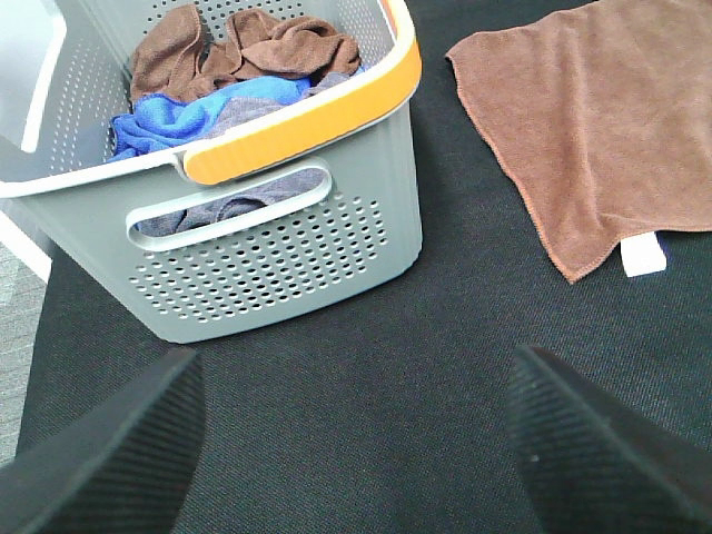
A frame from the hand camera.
(1) Does the gap between the lens and the spot at pixel (72, 466) exceed 4 centimeters?
Solution: yes
(2) Camera-to-spot at pixel (422, 181) range? Round it.
Solution: 50 centimeters
(3) Is the spot at pixel (309, 369) further back in the scene than the spot at pixel (428, 462)?
Solution: yes
(4) What's the range from the camera to the spot at pixel (325, 208)? Round it.
Solution: 35 centimeters
(5) What's the z-distance of the spot at pixel (298, 431) from the camera? Round it.
Solution: 38 centimeters
(6) Next, the distance between the spot at pixel (325, 208) and the spot at pixel (298, 431). Round it.
Solution: 15 centimeters
(7) How much distance separates the camera from the spot at pixel (472, 481)? Round it.
Solution: 34 centimeters
(8) If you stretched a string from the spot at pixel (72, 466) straight to the spot at pixel (472, 481), how long would it be? Round it.
Solution: 31 centimeters
